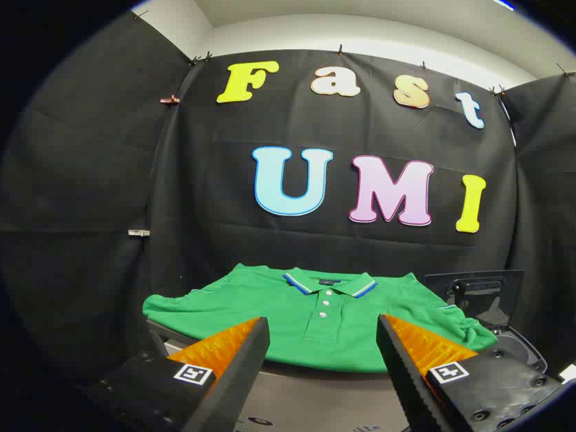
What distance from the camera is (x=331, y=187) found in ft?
2.899

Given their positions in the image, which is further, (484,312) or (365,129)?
(365,129)

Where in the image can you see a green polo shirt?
(320,314)

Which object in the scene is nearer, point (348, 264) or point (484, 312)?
point (484, 312)

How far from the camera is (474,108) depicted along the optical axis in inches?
30.53

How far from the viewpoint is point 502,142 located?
2.445 feet

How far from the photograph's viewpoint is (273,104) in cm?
91.5

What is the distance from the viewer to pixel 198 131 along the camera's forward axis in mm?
959

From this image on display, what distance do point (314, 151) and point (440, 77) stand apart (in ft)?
3.044

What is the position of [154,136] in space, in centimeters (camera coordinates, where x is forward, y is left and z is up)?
(92.7, 69.1, 45.6)

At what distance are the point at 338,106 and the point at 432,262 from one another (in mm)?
893

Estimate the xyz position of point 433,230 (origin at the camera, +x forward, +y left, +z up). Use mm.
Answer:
(817, -613, -67)

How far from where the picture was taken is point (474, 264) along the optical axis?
2.540ft

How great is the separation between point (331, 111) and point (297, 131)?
0.613 feet

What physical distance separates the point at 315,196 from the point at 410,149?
1.595ft

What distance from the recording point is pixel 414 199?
834mm

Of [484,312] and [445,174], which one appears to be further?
[445,174]

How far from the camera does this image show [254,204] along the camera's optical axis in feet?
3.013
